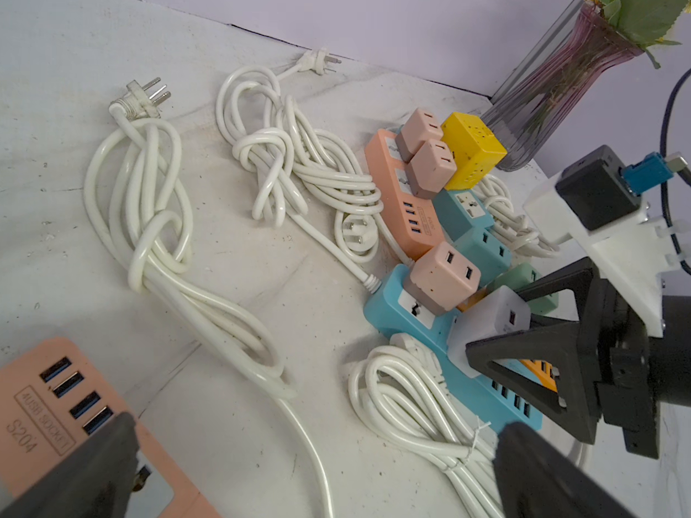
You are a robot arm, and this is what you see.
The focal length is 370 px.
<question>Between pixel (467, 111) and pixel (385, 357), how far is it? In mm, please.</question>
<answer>distance from pixel (385, 357) to pixel (467, 111) is roughly 574 millimeters</answer>
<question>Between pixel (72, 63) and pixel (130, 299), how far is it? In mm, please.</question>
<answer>distance from pixel (130, 299) to pixel (72, 63) is roughly 227 millimeters</answer>
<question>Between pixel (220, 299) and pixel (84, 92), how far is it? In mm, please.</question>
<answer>distance from pixel (84, 92) to pixel (220, 299) is roughly 218 millimeters</answer>
